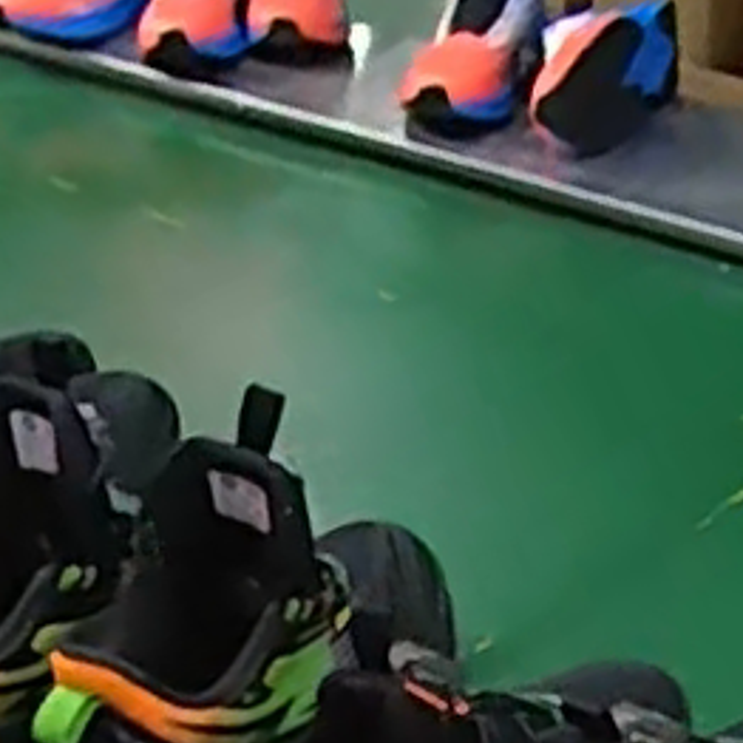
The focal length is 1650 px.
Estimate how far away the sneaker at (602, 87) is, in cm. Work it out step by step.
Edge pixels: (590, 8), (590, 156)
Real size across the view ≈ 12.4 cm
Size in the image = 156 - 8 = 148 px
Depth = focal length * real size / size in the image = 1650 * 12.4 / 148 = 138.2 cm
